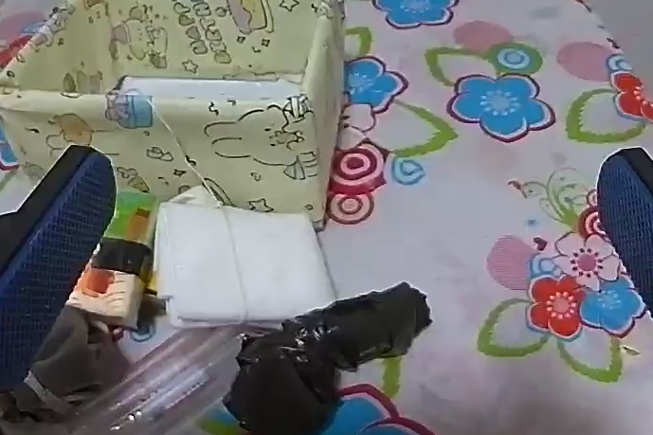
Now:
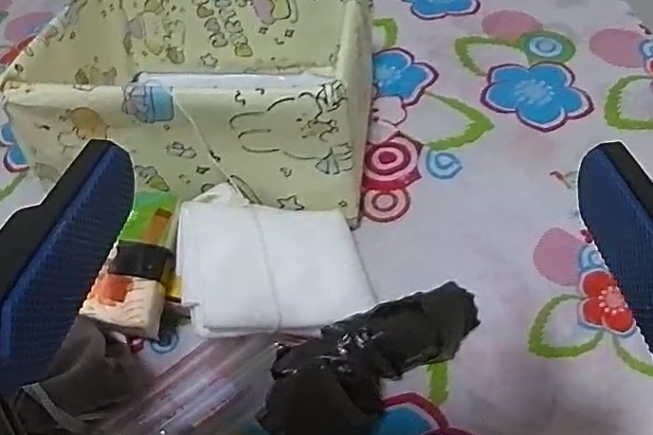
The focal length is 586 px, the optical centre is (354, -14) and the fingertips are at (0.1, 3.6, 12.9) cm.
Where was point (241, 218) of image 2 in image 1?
[213, 218]
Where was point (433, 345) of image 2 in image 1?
[385, 341]
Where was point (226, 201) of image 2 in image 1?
[201, 202]
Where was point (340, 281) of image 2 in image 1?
[304, 279]
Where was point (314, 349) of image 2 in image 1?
[275, 340]
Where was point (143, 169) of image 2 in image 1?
[125, 170]
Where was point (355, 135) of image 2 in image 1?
[322, 143]
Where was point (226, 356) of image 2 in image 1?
[197, 345]
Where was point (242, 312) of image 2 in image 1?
[212, 305]
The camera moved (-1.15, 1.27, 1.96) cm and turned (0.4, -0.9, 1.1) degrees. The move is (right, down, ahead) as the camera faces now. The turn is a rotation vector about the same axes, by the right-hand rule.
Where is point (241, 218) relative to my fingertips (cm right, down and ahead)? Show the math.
In image 1: (213, 218)
Lens distortion: too large to triangulate
Estimated depth ≈ 24.4 cm
Right of the camera ≈ -5.1 cm
Down from the camera ≈ 10.4 cm
Offset = (right, down, depth) - fingertips = (-5.1, 10.4, 24.4) - (0.1, 3.6, 12.9) = (-5.2, 6.8, 11.5) cm
Between the fingers? no
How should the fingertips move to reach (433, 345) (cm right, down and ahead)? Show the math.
In image 1: (385, 341)
Lens distortion: too large to triangulate
Estimated depth ≈ 20.6 cm
Right of the camera ≈ 3.2 cm
Down from the camera ≈ 14.7 cm
Offset = (right, down, depth) - fingertips = (3.2, 14.7, 20.6) - (0.1, 3.6, 12.9) = (3.1, 11.1, 7.7) cm
Between the fingers? no
